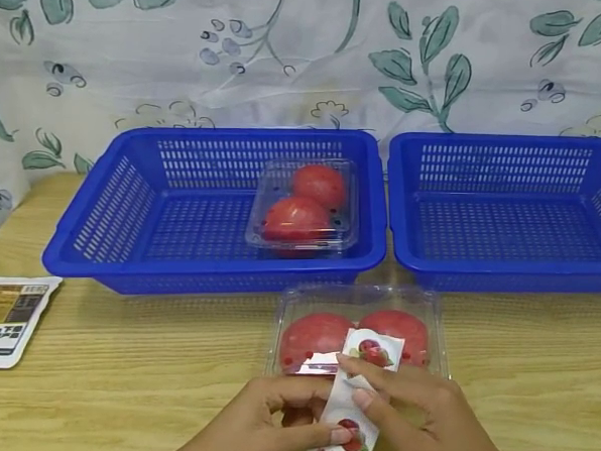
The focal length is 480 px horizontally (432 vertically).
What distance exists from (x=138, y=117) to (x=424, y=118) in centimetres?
38.2

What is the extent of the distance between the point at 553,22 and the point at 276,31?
321 mm

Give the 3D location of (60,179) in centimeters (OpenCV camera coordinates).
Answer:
(-34.9, -7.9, 78.9)

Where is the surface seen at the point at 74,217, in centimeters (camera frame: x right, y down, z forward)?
(-24.0, -1.1, 57.6)

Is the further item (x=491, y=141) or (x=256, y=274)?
(x=491, y=141)

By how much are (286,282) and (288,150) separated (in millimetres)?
241

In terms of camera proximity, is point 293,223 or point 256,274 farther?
point 293,223

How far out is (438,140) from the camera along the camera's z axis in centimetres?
65.7

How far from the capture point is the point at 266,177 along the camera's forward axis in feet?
2.155

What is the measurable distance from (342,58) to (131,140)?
307mm

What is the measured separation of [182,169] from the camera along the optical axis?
0.717 metres

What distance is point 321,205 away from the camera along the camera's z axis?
23.57 inches

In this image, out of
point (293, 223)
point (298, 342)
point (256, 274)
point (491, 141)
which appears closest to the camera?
point (298, 342)

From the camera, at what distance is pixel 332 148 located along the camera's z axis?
675 millimetres

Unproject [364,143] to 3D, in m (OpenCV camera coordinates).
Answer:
(0.085, -0.124, 0.639)

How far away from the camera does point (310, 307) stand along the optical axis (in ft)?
1.793

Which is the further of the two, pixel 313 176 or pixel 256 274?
pixel 313 176

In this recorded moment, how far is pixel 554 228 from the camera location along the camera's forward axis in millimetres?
635

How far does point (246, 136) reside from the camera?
0.672m

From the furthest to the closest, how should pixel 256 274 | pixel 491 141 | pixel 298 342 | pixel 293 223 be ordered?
pixel 491 141
pixel 293 223
pixel 256 274
pixel 298 342

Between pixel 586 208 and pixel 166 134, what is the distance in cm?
60.5

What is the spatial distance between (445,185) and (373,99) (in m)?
0.179

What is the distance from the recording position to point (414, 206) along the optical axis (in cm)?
68.3
